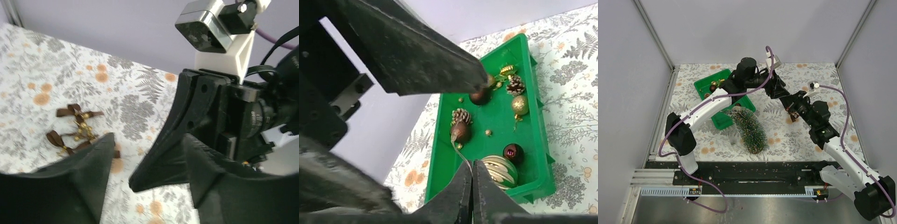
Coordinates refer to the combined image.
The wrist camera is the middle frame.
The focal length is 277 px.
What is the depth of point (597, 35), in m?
0.533
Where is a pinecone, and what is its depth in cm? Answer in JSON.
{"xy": [515, 86], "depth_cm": 56.3}
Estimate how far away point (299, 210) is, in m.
0.113
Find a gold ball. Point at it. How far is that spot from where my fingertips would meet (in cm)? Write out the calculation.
Where the fingertips would meet: pixel (471, 168), depth ≈ 14.9 cm
Gold ball: pixel (520, 105), depth ≈ 52.3 cm
Ahead = object depth - fingertip depth = 52.3 - 14.9 = 37.4 cm
Right of the fingertips ≈ 8.8 cm
Down from the fingertips ≈ -7.1 cm
Distance = √(ahead² + right² + down²) = √(37.4² + 8.8² + (-7.1)²) = 39.1 cm
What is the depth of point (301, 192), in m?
0.110
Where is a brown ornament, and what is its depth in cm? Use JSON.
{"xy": [460, 132], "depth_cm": 59.6}
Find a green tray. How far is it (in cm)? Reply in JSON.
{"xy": [539, 144], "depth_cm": 40.9}
